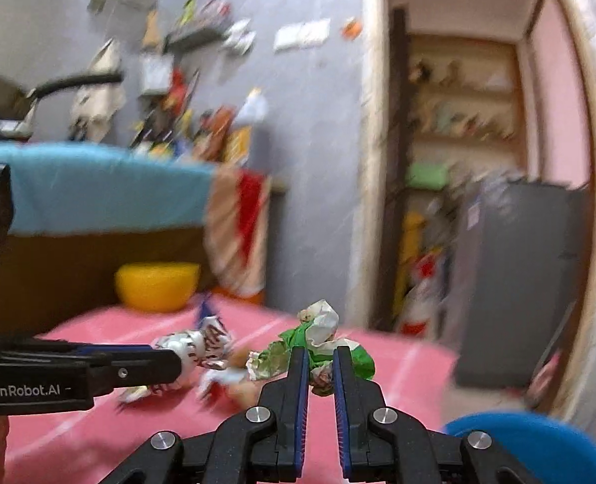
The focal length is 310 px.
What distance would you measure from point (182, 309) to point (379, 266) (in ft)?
1.959

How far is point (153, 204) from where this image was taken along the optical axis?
18.72 inches

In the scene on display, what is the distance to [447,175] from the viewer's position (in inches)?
67.56

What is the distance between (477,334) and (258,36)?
4.468ft

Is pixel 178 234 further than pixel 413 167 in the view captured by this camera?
No

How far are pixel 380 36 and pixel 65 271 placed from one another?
964mm

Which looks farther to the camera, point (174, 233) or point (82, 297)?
point (174, 233)

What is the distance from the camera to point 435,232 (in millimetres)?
1638

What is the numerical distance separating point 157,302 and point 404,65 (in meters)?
1.740

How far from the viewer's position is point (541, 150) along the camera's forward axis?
139.6 cm

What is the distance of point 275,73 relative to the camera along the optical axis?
2.882ft

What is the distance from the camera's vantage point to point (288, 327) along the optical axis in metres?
0.448

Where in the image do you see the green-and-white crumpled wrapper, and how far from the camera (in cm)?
(319, 342), 12.7 cm

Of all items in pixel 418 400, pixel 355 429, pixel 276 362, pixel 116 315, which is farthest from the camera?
pixel 116 315

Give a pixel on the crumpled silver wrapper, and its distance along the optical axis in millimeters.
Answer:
(199, 349), 161 millimeters

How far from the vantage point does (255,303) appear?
0.735 metres

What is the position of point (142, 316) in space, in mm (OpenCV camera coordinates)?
(-237, 106, 413)

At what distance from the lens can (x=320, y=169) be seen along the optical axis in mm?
843

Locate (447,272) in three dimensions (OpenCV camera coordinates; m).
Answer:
(0.841, 0.160, 1.585)
